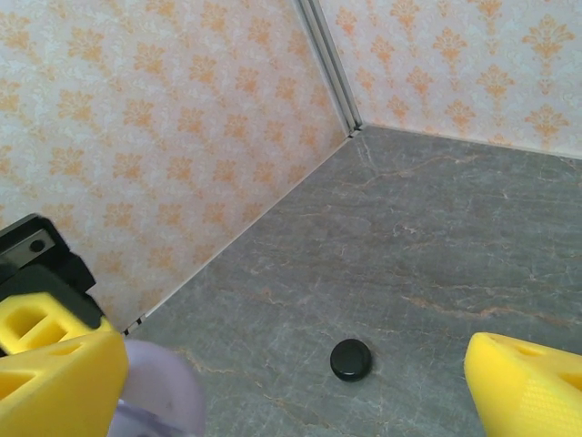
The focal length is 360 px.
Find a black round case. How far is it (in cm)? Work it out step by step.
Location: (350, 359)
Edges: (330, 360), (372, 360)
Size in pixels = 372 - 330 = 42 px
Physical size ≈ 4.8 cm
Distance from the camera = focal length × physical size / size in pixels = 360 × 4.8 / 42 = 41.1 cm
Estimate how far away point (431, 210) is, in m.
0.546
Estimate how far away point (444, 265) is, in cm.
46.6
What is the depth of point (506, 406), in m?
0.077
